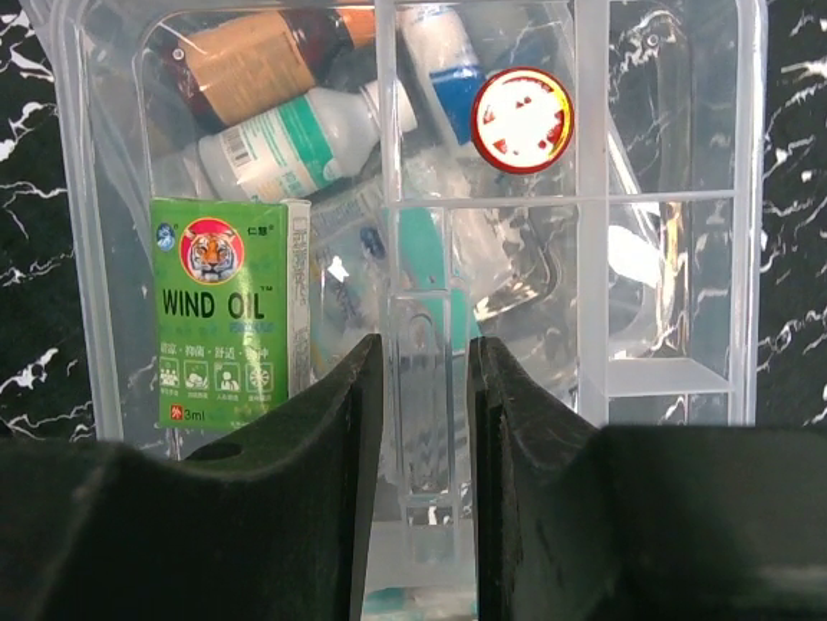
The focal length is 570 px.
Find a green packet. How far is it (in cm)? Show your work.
Position in the image: (231, 260)
Opposite edges: (155, 314), (307, 314)
Span in the image = 307 - 155 = 152 px
Real span: about 3.4 cm
Distance = focal length * real span / span in the image = 570 * 3.4 / 152 = 12.8 cm
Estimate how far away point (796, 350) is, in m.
0.347
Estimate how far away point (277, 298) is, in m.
0.127
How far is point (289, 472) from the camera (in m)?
0.057
